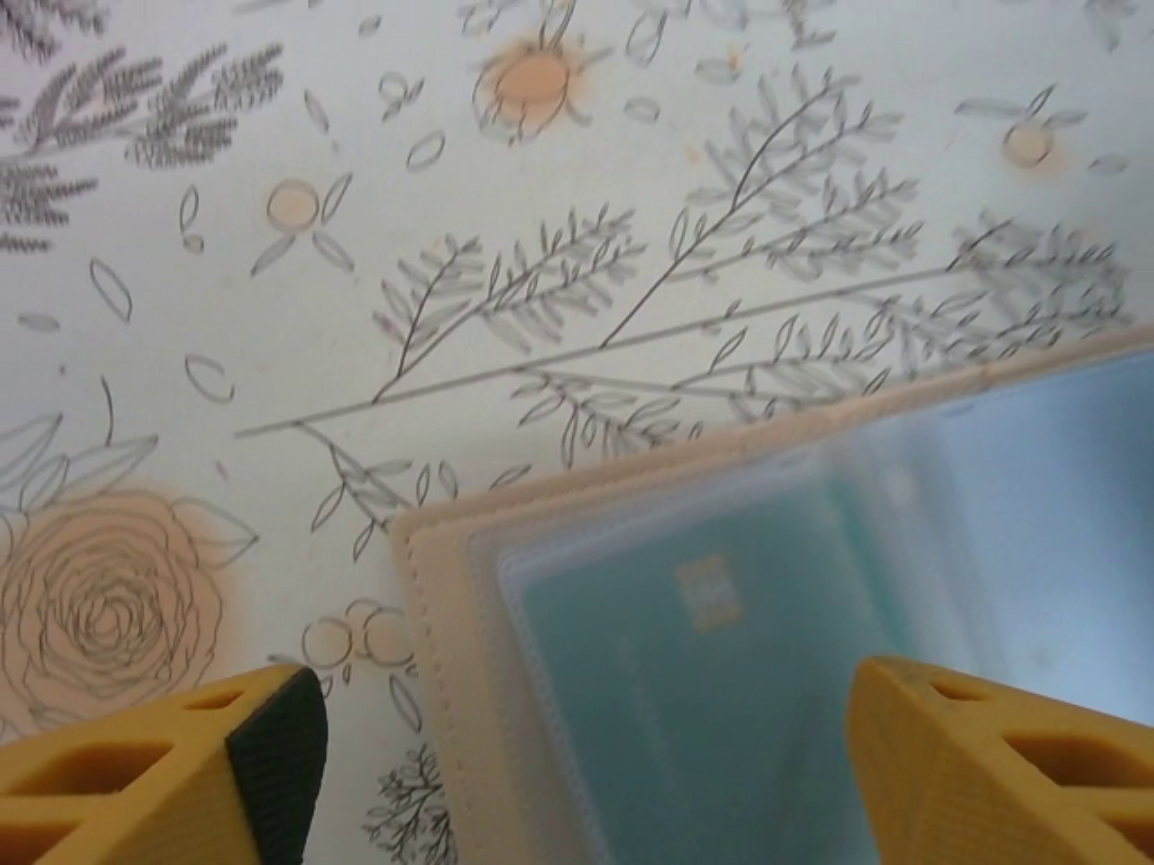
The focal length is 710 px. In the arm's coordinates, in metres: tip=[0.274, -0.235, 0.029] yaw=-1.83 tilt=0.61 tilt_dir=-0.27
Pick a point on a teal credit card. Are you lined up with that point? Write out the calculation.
Teal credit card: pixel (695, 653)
Going straight down, the gripper lands at: (583, 670)
Gap right in the image ≈ 0.018 m
Gap up in the image ≈ 0.003 m
Image right, in the arm's axes = (cos(yaw), sin(yaw)) = (cos(-1.83), sin(-1.83)) = (-0.256, -0.967)
Image up, in the arm's axes = (-sin(yaw), cos(yaw)) = (0.967, -0.256)
Move = gap right * image right + gap up * image up = 0.018 * (-0.256, -0.967) + 0.003 * (0.967, -0.256) = (-0.002, -0.018) m
Target = tip + move = (0.274, -0.235) + (-0.002, -0.018) = (0.272, -0.253) m
Length of the move = sqrt((-0.002)^2 + (-0.018)^2) = 0.018 m
Lined up (within 0.02 m)? 0.018 < 0.02, so yes
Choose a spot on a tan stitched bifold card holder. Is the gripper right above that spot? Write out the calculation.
Tan stitched bifold card holder: pixel (511, 802)
Going straight down, the gripper lands at: (583, 670)
Gap right in the image ≈ -0.012 m
Gap up in the image ≈ -0.021 m
Image right, in the arm's axes = (cos(yaw), sin(yaw)) = (cos(-1.83), sin(-1.83)) = (-0.256, -0.967)
Image up, in the arm's axes = (-sin(yaw), cos(yaw)) = (0.967, -0.256)
Move = gap right * image right + gap up * image up = -0.012 * (-0.256, -0.967) + (-0.021) * (0.967, -0.256) = (-0.017, 0.017) m
Target = tip + move = (0.274, -0.235) + (-0.017, 0.017) = (0.257, -0.218) m
Length of the move = sqrt((-0.017)^2 + 0.017^2) = 0.024 m
Lined up (within 0.02 m)? 0.024 >= 0.02, so no
